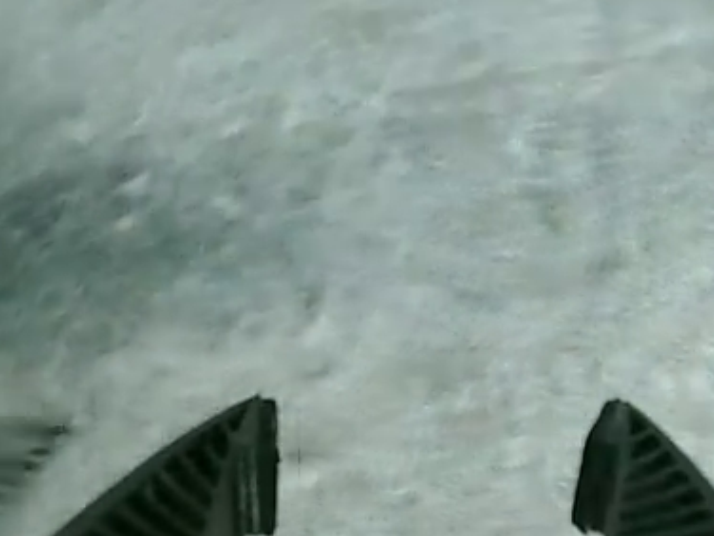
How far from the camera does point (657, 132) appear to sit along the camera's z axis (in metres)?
0.18

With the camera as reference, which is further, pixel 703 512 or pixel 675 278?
pixel 675 278

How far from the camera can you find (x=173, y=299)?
0.18 metres

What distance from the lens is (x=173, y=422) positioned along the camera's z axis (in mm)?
188

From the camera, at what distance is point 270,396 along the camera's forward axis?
0.615ft

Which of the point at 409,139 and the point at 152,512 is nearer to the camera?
the point at 152,512

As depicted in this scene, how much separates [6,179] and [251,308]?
0.06 m

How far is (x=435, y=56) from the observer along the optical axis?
18.5 centimetres

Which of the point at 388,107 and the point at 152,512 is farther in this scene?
the point at 388,107

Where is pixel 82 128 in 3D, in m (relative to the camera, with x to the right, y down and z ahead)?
(-0.059, -0.030, 0.184)

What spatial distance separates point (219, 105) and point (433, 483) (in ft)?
0.31

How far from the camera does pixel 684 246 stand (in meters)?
0.18

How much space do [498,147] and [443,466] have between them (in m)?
0.07

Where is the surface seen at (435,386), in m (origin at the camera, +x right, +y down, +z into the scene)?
(0.017, 0.026, 0.188)

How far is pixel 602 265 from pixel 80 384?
0.382 feet

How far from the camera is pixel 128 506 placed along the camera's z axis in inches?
3.95

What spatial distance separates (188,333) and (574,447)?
0.09 m

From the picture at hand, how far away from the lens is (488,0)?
0.18 meters

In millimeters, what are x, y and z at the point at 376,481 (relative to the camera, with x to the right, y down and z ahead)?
(4, 47, 190)

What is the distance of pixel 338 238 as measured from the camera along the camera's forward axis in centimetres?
18.5

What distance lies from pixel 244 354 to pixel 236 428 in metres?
0.07
